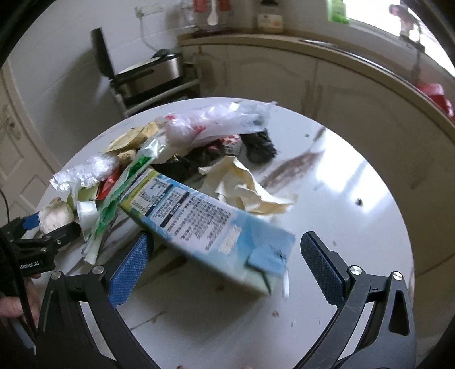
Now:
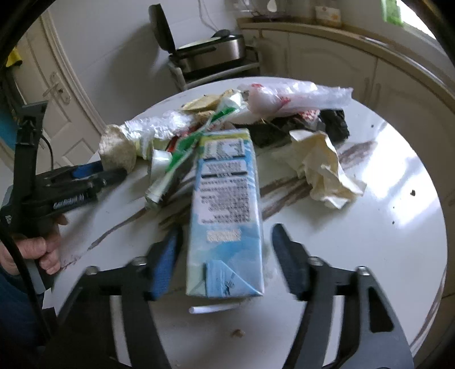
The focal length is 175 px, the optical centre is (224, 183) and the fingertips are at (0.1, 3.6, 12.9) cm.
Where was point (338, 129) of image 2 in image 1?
[261, 151]
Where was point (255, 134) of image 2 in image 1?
[171, 171]
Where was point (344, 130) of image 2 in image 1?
[269, 150]
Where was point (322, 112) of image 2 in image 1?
[242, 135]
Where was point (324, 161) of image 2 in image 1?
[238, 182]
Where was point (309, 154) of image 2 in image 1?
[221, 183]
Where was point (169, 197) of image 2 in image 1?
[102, 248]
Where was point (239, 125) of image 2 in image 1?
[155, 164]
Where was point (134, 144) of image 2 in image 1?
[64, 194]
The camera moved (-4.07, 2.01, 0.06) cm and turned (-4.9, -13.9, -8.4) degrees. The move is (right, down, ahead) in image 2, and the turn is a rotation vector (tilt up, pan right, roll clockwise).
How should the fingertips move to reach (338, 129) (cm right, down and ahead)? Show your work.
In image 1: (261, 151)
Lens distortion: too large to triangulate
Estimated depth ≈ 15.2 cm
Right of the camera ≈ 12.3 cm
Down from the camera ≈ -5.8 cm
From the fingertips = (right, down, depth) - fingertips = (12.3, -5.8, 15.2) - (0.1, 3.6, 12.9) = (12.2, -9.4, 2.3) cm
Between the fingers? no
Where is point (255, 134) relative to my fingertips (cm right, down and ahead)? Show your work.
In image 1: (171, 171)
Lens distortion: too large to triangulate
Estimated depth ≈ 17.2 cm
Right of the camera ≈ 3.2 cm
Down from the camera ≈ -5.0 cm
From the fingertips = (right, down, depth) - fingertips = (3.2, -5.0, 17.2) - (0.1, 3.6, 12.9) = (3.1, -8.6, 4.3) cm
Between the fingers? no
